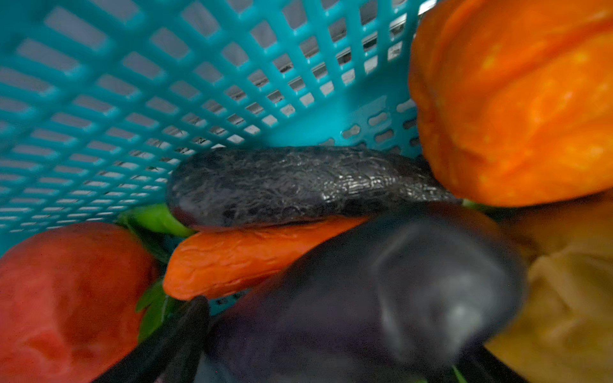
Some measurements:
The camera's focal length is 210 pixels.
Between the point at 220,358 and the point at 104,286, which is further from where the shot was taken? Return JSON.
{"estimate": "point at 104,286"}

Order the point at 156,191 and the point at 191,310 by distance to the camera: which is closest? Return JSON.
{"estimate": "point at 191,310"}

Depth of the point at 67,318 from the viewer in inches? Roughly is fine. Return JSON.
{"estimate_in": 4}

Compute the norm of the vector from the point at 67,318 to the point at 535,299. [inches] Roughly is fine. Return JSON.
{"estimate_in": 7}

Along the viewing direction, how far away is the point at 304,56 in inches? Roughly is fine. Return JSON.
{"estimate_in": 3}

